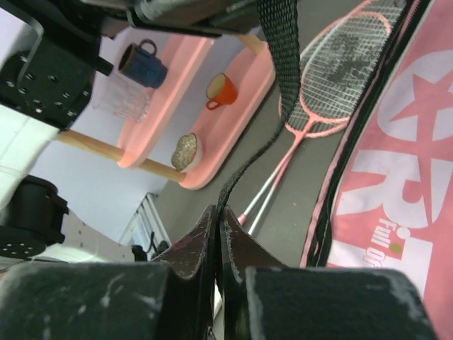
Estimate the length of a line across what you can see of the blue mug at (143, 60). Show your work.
Real size ≈ 8.8 cm
Edges: (125, 50), (166, 74)
Size in pixels = √((166 − 125)² + (74 − 50)²) = 48 px
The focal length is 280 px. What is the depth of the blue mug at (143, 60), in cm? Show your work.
Distance from the camera = focal length × real size / size in pixels = 280 × 8.8 / 48 = 51.3 cm
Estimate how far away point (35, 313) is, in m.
0.035
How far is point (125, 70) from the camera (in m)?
0.524
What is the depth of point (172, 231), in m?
0.719
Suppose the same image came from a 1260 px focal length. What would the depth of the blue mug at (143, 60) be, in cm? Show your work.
Distance from the camera = focal length × real size / size in pixels = 1260 × 8.8 / 48 = 231.0 cm
